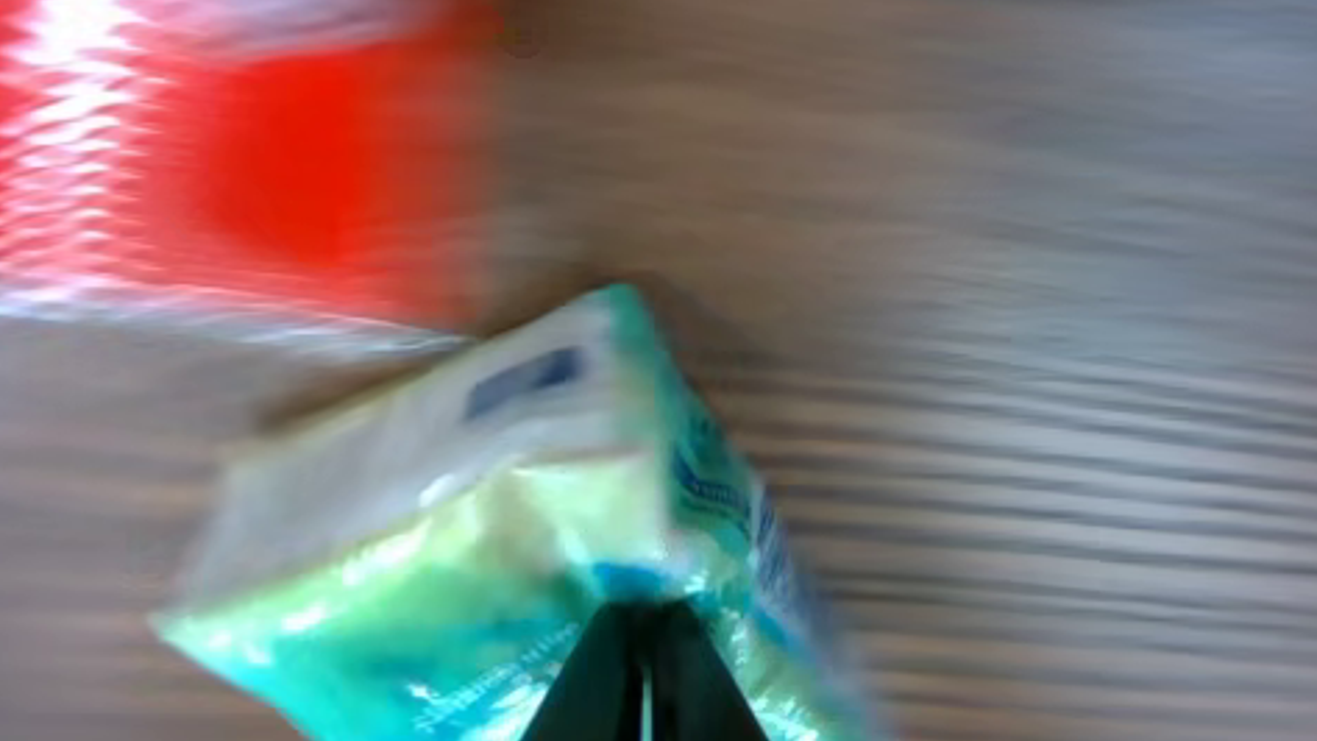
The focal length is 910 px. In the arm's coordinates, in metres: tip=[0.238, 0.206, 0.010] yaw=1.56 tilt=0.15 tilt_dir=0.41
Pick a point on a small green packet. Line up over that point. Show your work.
Small green packet: pixel (527, 488)
Where the gripper would land: (635, 505)
Error right in the image ≈ -0.011 m
Error up in the image ≈ 0.018 m
Image right, in the arm's axes = (cos(yaw), sin(yaw)) = (cos(1.56), sin(1.56)) = (0.011, 1.000)
Image up, in the arm's axes = (-sin(yaw), cos(yaw)) = (-1.000, 0.011)
Move = error right * image right + error up * image up = -0.011 * (0.011, 1.000) + 0.018 * (-1.000, 0.011) = (-0.018, -0.011) m
New position = tip + move = (0.238, 0.206) + (-0.018, -0.011) = (0.220, 0.195) m
Distance to move = sqrt((-0.018)^2 + (-0.011)^2) = 0.021 m
Lined up before the move (within 0.02 m)? 0.021 >= 0.02, so no
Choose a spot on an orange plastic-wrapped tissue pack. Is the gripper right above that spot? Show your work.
Orange plastic-wrapped tissue pack: pixel (126, 23)
Where the gripper would land: (635, 505)
Error right in the image ≈ -0.043 m
Error up in the image ≈ 0.061 m
Image right, in the arm's axes = (cos(yaw), sin(yaw)) = (cos(1.56), sin(1.56)) = (0.011, 1.000)
Image up, in the arm's axes = (-sin(yaw), cos(yaw)) = (-1.000, 0.011)
Move = error right * image right + error up * image up = -0.043 * (0.011, 1.000) + 0.061 * (-1.000, 0.011) = (-0.061, -0.042) m
New position = tip + move = (0.238, 0.206) + (-0.061, -0.042) = (0.177, 0.164) m
Distance to move = sqrt((-0.061)^2 + (-0.042)^2) = 0.074 m
Lined up (within 0.02 m)? 0.074 >= 0.02, so no
